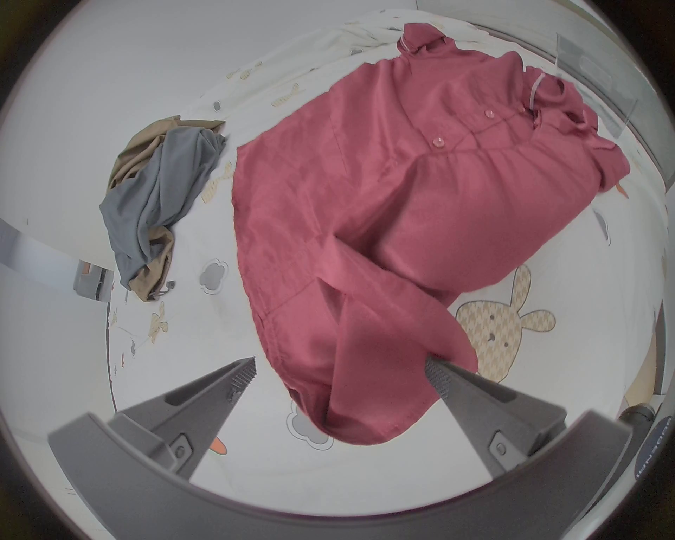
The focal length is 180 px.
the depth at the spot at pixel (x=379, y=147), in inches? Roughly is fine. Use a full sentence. Relative to the camera, the spot at pixel (x=379, y=147) sits at a depth of 6 inches.
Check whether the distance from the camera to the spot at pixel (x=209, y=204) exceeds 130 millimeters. yep
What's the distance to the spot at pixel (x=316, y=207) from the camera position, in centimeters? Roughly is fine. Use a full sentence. The camera sees the spot at pixel (x=316, y=207) at a depth of 16 centimeters.
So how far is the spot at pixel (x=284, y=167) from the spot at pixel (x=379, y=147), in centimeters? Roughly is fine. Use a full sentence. A string stretched from the spot at pixel (x=284, y=167) to the spot at pixel (x=379, y=147) would measure 11 centimeters.
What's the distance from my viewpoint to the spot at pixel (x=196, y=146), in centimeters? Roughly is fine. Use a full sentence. The spot at pixel (x=196, y=146) lies at roughly 24 centimeters from the camera.
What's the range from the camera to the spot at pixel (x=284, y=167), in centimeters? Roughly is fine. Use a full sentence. Relative to the camera, the spot at pixel (x=284, y=167) sits at a depth of 20 centimeters.
